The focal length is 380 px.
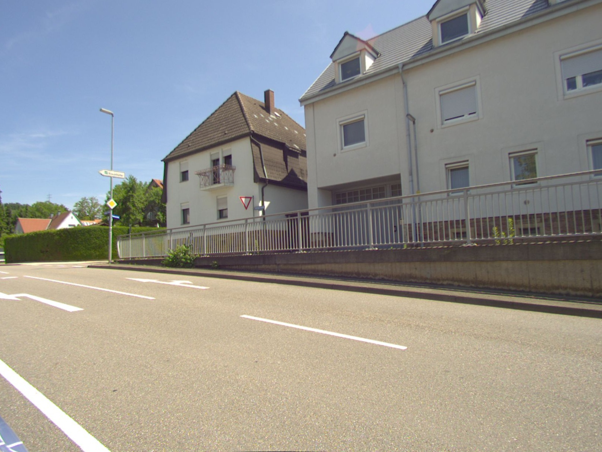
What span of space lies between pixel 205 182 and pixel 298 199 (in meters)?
6.03

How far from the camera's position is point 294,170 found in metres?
23.8

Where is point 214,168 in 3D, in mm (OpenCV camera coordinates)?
(-5587, -3595, 23949)

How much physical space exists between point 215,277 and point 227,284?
5.72 ft

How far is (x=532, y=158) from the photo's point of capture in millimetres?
13841

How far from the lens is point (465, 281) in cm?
870

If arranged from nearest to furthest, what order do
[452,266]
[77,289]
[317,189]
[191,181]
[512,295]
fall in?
[512,295]
[452,266]
[77,289]
[317,189]
[191,181]

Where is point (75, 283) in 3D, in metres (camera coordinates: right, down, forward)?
(-7.44, 1.83, 12.03)

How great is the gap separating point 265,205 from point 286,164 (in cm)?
346

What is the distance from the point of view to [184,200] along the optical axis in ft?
81.6

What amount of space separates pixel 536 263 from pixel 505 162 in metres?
7.14

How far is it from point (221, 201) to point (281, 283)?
1328cm

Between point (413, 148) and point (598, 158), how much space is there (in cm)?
598

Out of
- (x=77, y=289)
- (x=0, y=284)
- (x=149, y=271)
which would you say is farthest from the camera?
(x=149, y=271)

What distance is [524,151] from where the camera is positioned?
13583 mm

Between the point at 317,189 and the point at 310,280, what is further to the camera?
the point at 317,189

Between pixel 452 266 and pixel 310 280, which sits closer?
pixel 452 266

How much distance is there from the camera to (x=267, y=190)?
70.8 ft

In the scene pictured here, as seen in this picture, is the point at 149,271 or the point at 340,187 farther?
the point at 340,187

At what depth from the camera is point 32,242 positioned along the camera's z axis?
3242cm

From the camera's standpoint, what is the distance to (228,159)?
25096mm

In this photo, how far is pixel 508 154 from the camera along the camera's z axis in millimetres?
13846

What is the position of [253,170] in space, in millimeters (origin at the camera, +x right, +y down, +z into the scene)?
(-2689, -3020, 21022)
